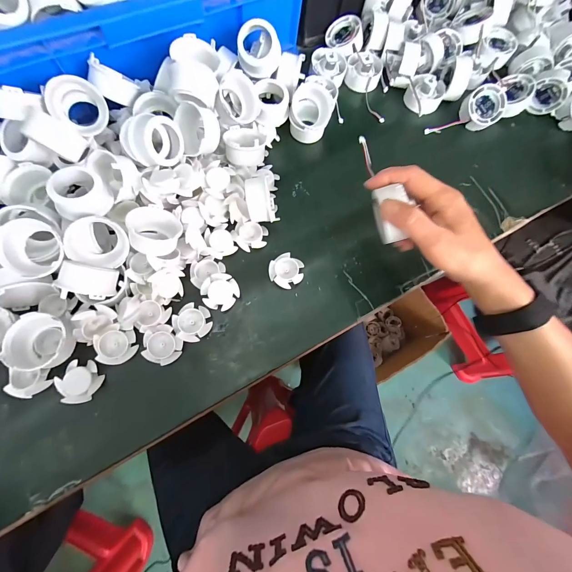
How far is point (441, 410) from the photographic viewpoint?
3.341 ft

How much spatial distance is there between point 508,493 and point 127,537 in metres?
1.17

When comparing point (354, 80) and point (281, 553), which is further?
point (354, 80)

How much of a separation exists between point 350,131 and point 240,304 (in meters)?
0.31

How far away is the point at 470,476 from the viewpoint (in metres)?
0.96

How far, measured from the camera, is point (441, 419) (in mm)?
1012

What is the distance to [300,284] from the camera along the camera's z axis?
35.0 cm

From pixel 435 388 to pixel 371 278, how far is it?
879 mm

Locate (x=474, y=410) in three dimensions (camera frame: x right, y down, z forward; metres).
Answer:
(0.655, 0.433, 1.006)

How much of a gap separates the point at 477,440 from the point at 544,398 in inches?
36.08

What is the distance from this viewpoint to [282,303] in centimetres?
34.3

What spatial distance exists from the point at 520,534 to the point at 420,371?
92.2 centimetres

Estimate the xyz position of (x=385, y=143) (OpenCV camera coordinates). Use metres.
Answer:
(0.147, -0.211, 0.427)

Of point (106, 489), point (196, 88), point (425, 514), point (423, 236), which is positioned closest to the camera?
point (425, 514)

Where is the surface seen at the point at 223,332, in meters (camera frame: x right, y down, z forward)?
(-0.071, 0.053, 0.328)

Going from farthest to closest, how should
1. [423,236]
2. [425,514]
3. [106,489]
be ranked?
[106,489], [423,236], [425,514]

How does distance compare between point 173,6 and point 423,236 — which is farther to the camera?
point 173,6

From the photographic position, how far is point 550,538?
18.3 cm

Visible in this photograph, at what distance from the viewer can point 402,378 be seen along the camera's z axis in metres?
1.02

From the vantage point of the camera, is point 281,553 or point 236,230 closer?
point 281,553

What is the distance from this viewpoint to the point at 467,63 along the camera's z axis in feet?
1.34

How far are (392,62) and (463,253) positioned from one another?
356 millimetres

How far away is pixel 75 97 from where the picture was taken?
1.047 ft
